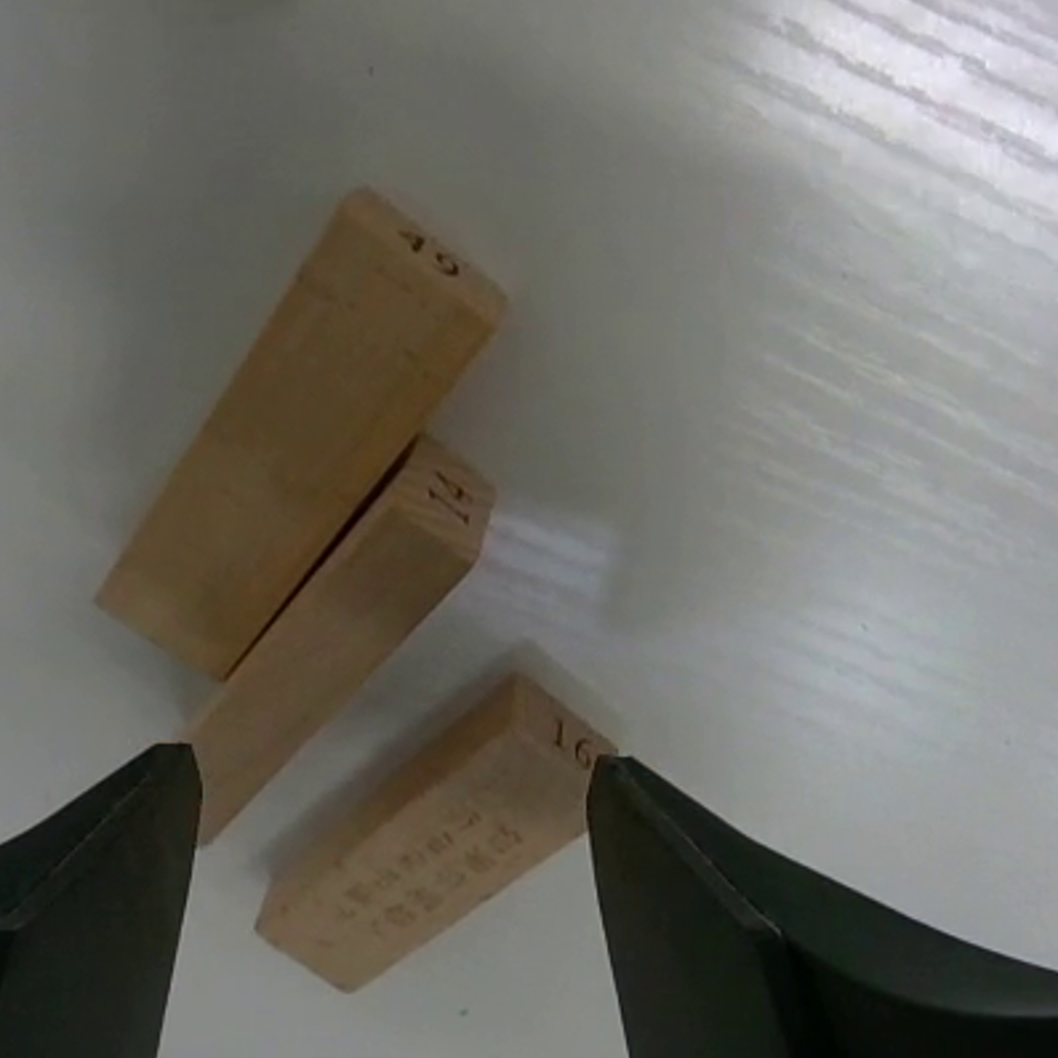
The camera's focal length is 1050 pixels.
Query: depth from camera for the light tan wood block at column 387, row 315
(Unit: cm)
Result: 13.3cm
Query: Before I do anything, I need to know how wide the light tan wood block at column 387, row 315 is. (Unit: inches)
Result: 0.9in
